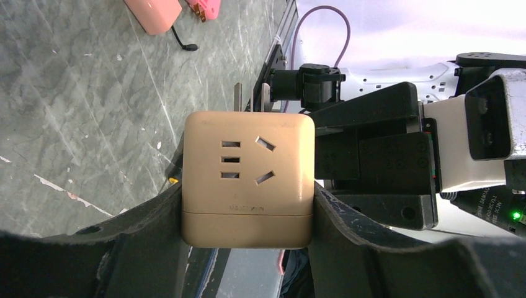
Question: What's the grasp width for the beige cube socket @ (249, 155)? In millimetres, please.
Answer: 55 mm

